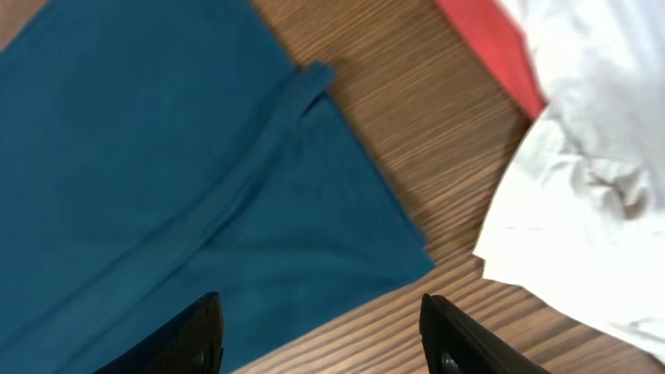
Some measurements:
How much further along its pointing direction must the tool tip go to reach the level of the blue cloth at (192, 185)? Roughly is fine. The forward distance from the fingertips along the gripper's pointing direction to the blue cloth at (192, 185) is 17 cm.
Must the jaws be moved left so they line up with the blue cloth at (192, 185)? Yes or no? yes
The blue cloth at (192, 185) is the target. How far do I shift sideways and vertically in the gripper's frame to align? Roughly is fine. In the tool frame, pointing the fingers straight at the blue cloth at (192, 185) calls for a shift of 11 cm to the left and 4 cm down.
